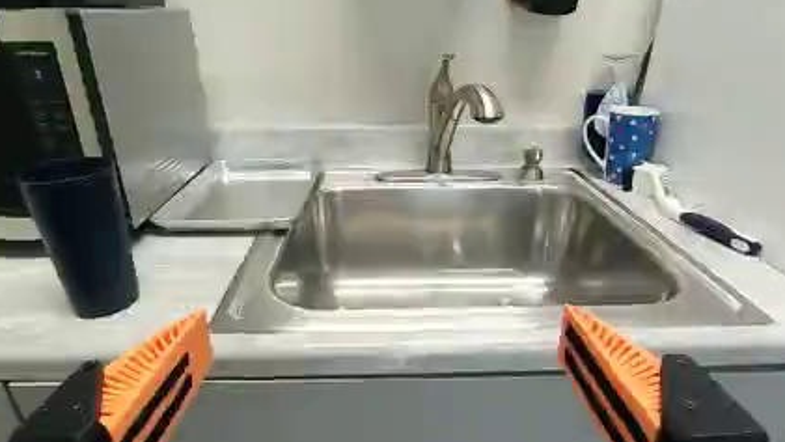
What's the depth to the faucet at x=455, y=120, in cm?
83.6
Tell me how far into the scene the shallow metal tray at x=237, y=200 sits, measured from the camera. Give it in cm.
80.8
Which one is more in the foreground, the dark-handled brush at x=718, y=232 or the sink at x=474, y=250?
dark-handled brush
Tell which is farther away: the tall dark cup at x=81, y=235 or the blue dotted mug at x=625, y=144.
blue dotted mug
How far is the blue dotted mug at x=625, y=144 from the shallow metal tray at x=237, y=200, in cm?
73.4
